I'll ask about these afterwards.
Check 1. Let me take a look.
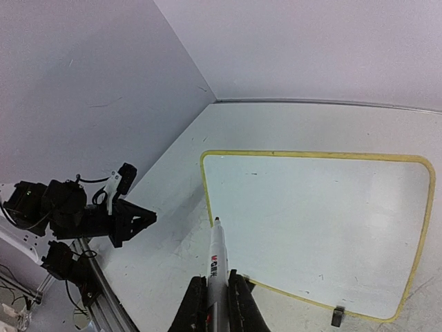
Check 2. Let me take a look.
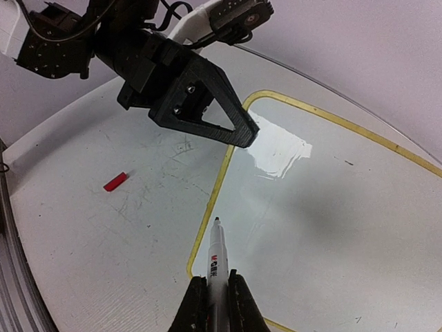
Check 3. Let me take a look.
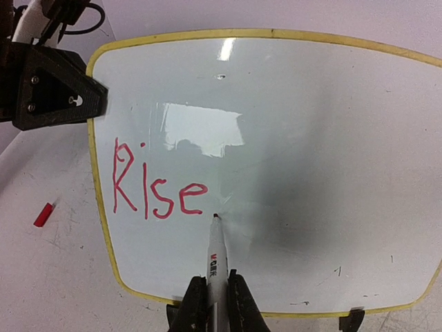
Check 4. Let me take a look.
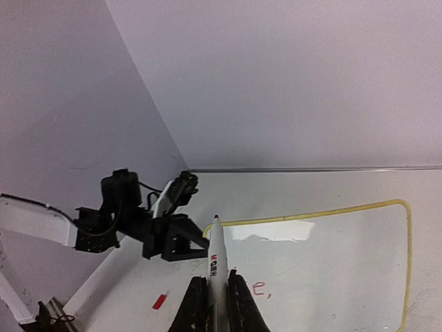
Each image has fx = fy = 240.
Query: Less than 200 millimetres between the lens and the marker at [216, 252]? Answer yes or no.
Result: Yes
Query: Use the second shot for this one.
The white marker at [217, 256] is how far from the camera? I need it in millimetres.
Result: 105
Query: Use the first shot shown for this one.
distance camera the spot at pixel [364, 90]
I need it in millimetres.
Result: 510
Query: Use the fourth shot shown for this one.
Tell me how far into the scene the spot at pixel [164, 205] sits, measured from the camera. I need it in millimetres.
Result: 372
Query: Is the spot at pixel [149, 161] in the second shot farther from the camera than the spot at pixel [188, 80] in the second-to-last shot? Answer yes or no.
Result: Yes
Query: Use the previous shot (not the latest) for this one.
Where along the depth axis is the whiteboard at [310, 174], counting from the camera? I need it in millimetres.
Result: 132
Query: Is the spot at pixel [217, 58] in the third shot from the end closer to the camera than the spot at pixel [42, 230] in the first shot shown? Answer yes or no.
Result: No
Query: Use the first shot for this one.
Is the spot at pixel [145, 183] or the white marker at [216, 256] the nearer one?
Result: white marker at [216, 256]
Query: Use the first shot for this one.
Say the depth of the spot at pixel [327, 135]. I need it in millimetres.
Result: 505
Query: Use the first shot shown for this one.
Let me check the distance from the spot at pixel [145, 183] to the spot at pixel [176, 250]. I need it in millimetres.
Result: 335
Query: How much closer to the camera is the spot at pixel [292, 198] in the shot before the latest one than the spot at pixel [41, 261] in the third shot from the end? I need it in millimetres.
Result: 138
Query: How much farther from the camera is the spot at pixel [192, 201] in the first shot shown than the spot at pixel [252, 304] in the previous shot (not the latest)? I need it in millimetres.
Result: 521
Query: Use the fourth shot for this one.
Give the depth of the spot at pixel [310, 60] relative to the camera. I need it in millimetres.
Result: 504
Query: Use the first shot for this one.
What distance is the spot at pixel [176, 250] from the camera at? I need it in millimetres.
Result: 502
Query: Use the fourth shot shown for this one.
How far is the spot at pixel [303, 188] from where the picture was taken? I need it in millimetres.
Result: 606
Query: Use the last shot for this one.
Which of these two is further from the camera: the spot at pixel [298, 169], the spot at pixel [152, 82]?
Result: spot at pixel [152, 82]
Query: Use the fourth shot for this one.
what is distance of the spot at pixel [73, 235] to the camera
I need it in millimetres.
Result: 338
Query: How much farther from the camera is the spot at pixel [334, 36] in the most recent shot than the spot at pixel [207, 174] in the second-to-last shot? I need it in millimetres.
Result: 287
